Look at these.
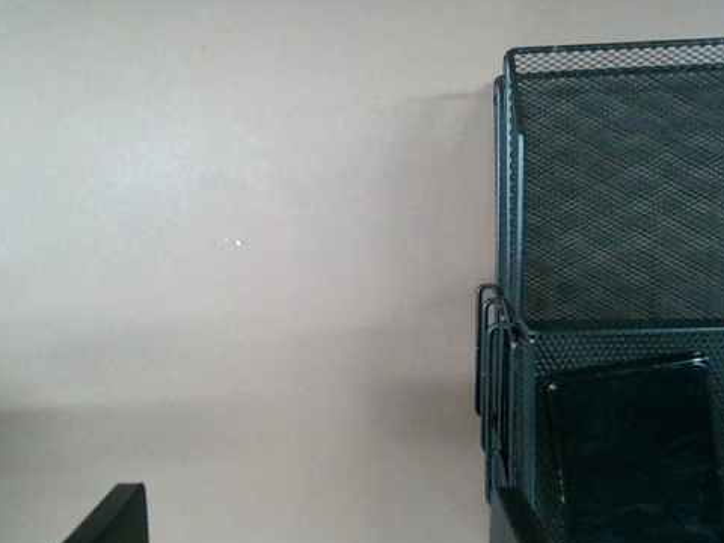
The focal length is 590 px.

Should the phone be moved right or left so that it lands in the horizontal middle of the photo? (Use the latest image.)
Left.
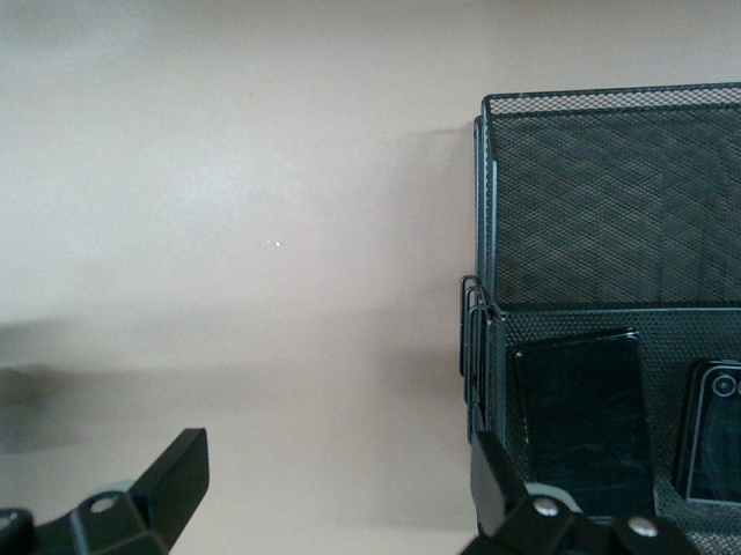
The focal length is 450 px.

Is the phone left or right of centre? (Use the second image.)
Right.
